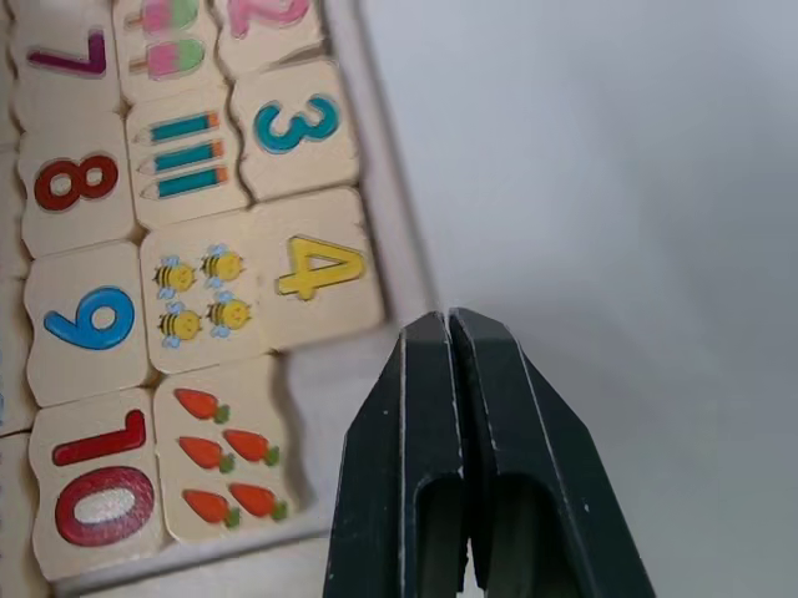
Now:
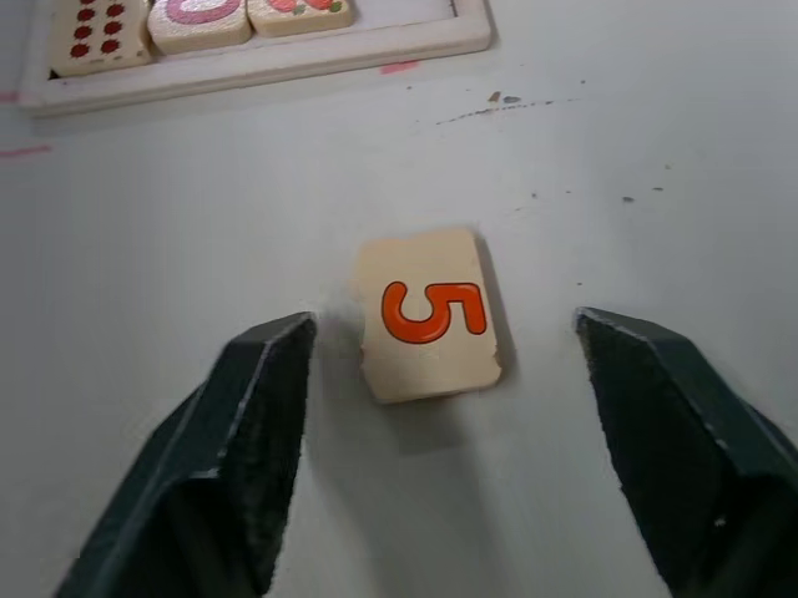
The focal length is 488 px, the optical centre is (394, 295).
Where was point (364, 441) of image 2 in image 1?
out of view
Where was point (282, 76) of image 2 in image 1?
out of view
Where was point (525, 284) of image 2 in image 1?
out of view
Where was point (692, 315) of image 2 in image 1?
out of view
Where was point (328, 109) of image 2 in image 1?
out of view
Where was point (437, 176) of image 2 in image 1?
out of view
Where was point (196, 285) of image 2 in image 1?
out of view
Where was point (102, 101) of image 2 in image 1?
out of view
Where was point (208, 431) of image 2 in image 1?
on the gripper
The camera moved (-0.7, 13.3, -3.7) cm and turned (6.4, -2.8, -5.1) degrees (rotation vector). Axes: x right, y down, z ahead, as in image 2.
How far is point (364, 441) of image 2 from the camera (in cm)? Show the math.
Match in image 1: out of view, so can't triangulate
Depth ≈ 9.6 cm
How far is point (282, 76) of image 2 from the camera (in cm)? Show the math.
Match in image 1: out of view, so can't triangulate
Depth ≈ 13.1 cm
